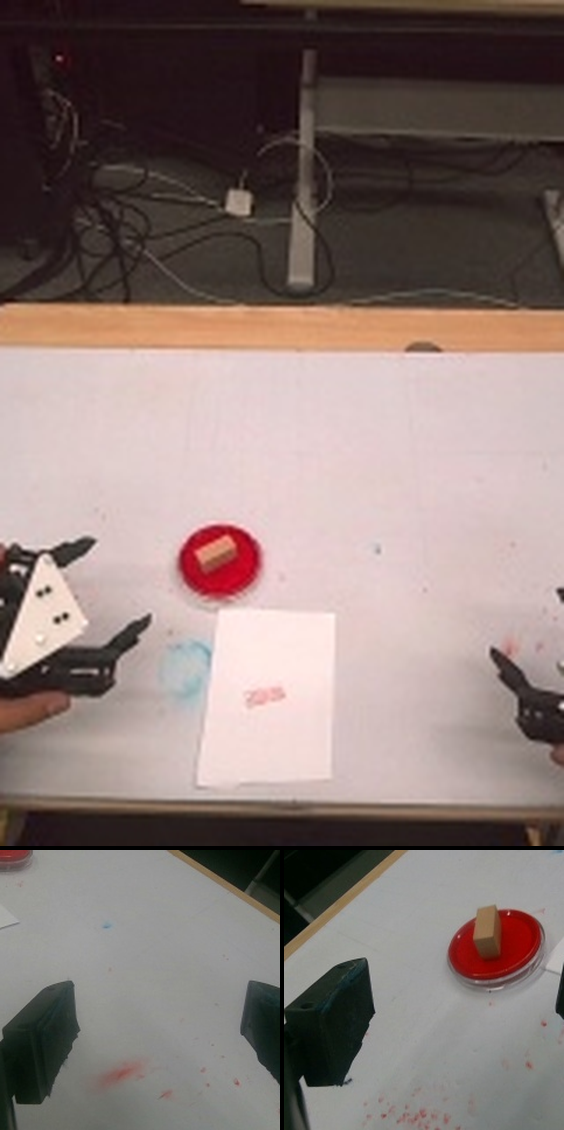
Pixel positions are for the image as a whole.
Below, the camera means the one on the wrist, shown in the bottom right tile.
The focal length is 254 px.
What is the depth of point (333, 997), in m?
0.077
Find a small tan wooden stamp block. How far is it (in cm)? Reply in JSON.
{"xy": [487, 932], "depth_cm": 17.9}
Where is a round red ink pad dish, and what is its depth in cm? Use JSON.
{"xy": [520, 939], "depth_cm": 19.8}
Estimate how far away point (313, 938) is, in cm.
37.1
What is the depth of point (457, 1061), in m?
0.170
